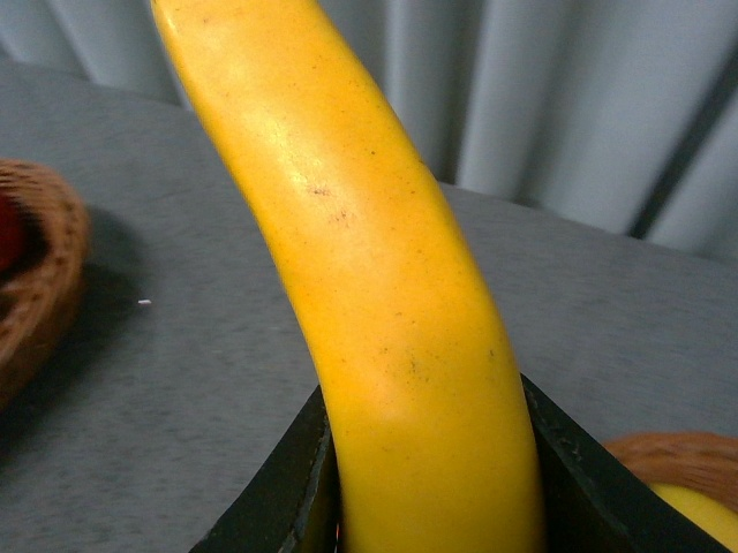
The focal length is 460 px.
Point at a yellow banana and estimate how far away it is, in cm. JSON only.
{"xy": [369, 278], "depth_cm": 7.3}
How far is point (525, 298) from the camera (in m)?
0.337
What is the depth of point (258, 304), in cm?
34.2
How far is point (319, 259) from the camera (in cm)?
7.5
